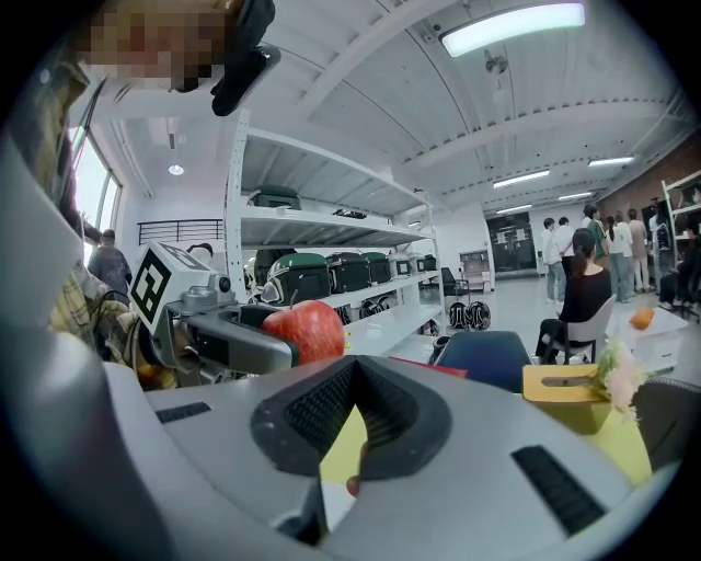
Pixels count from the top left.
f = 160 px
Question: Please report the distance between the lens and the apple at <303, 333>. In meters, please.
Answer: 0.119 meters

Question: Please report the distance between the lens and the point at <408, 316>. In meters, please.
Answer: 1.717 meters

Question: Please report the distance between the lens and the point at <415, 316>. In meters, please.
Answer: 1.660 meters

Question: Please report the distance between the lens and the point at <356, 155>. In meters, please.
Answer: 2.203 meters

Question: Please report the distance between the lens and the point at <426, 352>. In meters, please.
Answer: 1.640 meters

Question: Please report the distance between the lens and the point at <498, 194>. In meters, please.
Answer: 3.725 meters

